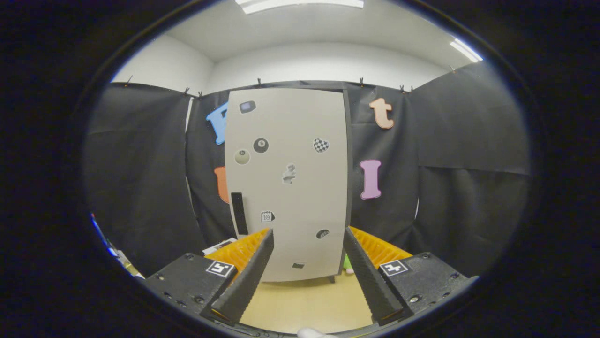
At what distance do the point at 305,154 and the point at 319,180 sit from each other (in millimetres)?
87

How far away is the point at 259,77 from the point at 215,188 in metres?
1.065

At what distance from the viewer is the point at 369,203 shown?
1.006 meters

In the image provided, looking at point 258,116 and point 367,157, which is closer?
point 258,116

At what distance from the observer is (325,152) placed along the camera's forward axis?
16.21 inches

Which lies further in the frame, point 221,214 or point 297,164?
point 221,214

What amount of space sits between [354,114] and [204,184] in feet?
3.961

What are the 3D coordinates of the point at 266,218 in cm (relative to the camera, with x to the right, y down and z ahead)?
(-10.2, 13.4, 39.1)

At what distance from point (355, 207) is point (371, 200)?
0.129 m

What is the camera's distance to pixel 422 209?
3.020 ft

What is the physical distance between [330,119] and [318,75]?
2.922ft

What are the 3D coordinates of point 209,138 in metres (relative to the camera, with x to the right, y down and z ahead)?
(-0.711, -0.313, 0.965)

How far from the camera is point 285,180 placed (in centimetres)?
39.4

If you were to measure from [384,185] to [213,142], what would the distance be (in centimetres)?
128.3

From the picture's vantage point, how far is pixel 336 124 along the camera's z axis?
16.19 inches

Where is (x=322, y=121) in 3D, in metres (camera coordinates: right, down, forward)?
(0.049, -0.170, 0.401)

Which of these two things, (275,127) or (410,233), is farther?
(410,233)

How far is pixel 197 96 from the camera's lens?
35.51 inches

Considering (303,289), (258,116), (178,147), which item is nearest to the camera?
(258,116)

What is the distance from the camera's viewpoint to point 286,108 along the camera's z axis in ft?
1.227

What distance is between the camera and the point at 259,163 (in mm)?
377

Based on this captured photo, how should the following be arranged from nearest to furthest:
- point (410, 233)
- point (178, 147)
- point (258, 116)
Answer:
1. point (258, 116)
2. point (178, 147)
3. point (410, 233)

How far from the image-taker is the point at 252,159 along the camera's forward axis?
1.221 ft
